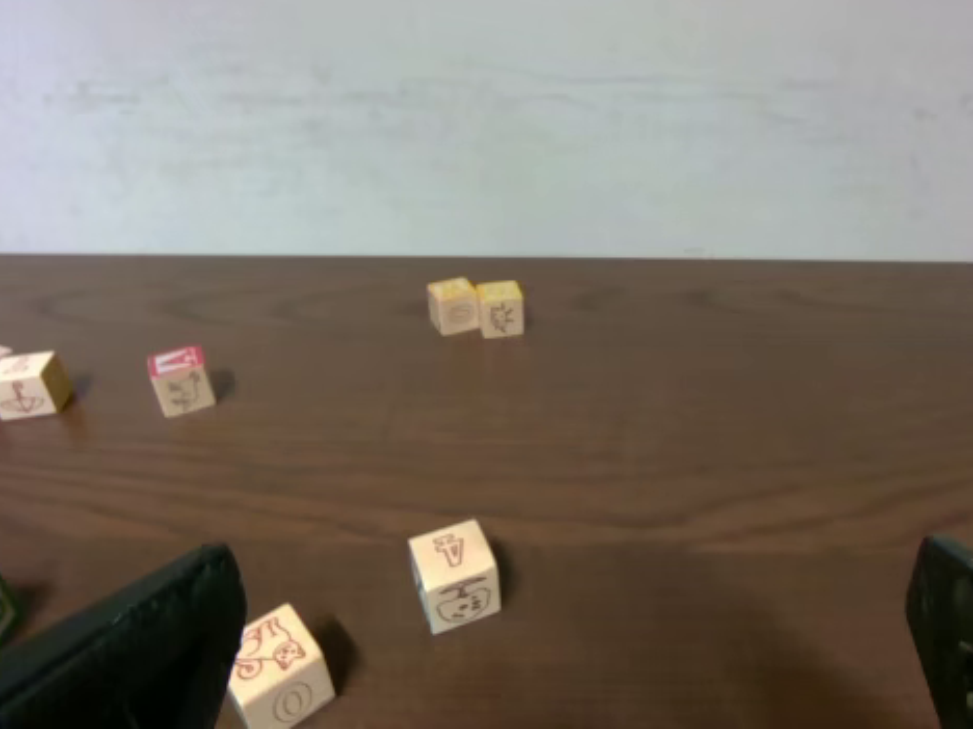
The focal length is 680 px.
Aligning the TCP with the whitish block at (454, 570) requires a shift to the left.
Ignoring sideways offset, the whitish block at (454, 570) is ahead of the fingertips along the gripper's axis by 0.139 meters.
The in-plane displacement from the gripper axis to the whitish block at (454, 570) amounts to 0.044 meters left and 0.122 meters down.
